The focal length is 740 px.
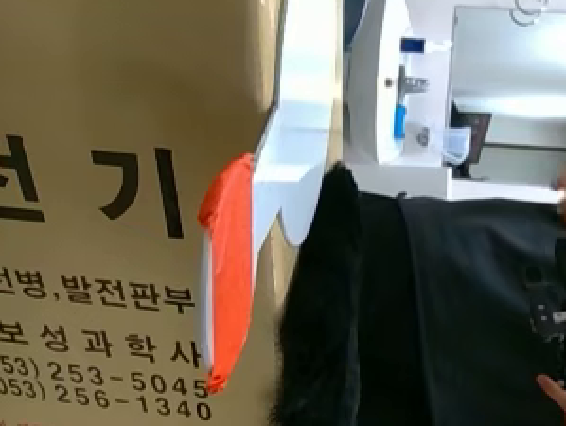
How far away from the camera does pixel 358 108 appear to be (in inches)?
92.34

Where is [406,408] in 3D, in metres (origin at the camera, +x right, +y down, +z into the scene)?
(0.143, 0.225, 0.855)

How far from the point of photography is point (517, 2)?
247.8 cm

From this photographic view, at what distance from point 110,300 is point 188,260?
23mm

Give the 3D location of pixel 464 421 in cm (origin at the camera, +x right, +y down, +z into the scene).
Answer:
(20.6, 23.6, 83.1)

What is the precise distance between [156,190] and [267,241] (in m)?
0.02

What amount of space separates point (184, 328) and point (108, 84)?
5.8 cm

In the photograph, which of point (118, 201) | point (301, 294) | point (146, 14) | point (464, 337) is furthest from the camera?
point (464, 337)

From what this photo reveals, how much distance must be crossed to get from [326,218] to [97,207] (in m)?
0.06

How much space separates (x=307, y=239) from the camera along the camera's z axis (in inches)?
6.81

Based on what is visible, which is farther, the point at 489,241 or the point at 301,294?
the point at 489,241

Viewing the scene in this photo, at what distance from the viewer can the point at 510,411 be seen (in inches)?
32.37

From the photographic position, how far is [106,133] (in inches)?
5.25

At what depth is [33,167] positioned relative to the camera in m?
0.14

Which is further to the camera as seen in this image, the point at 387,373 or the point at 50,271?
the point at 387,373

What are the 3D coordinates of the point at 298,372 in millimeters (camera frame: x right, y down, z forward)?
(4, 35, 164)

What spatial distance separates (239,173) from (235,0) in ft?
0.10

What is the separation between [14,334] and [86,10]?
8.6cm

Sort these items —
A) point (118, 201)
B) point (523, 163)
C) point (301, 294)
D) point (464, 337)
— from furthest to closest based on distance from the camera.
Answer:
1. point (523, 163)
2. point (464, 337)
3. point (301, 294)
4. point (118, 201)

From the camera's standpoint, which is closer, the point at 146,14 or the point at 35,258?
the point at 146,14

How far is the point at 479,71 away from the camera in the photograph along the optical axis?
115.93 inches

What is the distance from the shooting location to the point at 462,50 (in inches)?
110.07

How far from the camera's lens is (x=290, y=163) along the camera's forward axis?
140mm
